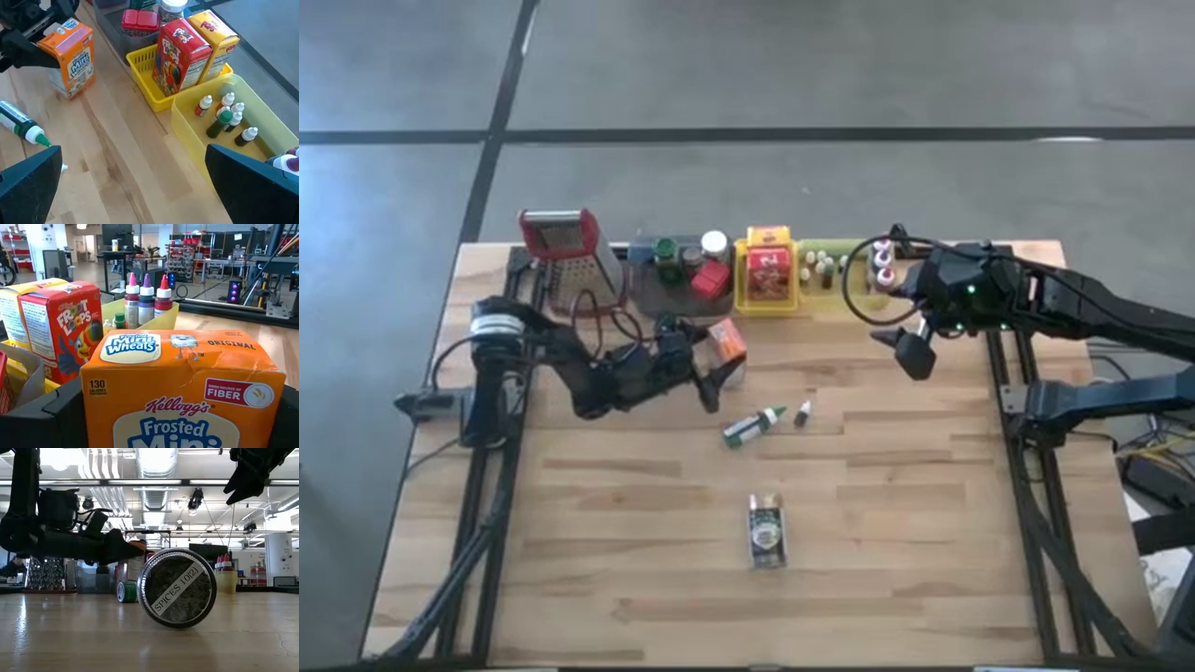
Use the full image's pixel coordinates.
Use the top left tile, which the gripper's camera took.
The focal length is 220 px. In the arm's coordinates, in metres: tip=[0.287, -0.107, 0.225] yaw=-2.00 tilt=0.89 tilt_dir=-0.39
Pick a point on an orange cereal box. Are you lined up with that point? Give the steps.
Orange cereal box: at (72, 55)
Spot straight below the gripper: (132, 215)
Gap right in the image ≈ -0.084 m
Gap up in the image ≈ 0.196 m
Image right, in the arm's axes = (cos(yaw), sin(yaw)) = (cos(-2.00), sin(-2.00)) = (-0.416, -0.909)
Image up, in the arm's axes = (-sin(yaw), cos(yaw)) = (0.909, -0.416)
Move = gap right × image right + gap up × image up = -0.084 × (-0.416, -0.909) + 0.196 × (0.909, -0.416) = (0.213, -0.005) m
Goal = tip + move = (0.287, -0.107) + (0.213, -0.005) = (0.500, -0.112) m
Length of the move = √(0.213² + (-0.005)²) = 0.213 m
Lined up (within 0.02 m)? 0.213 ≥ 0.02, so no
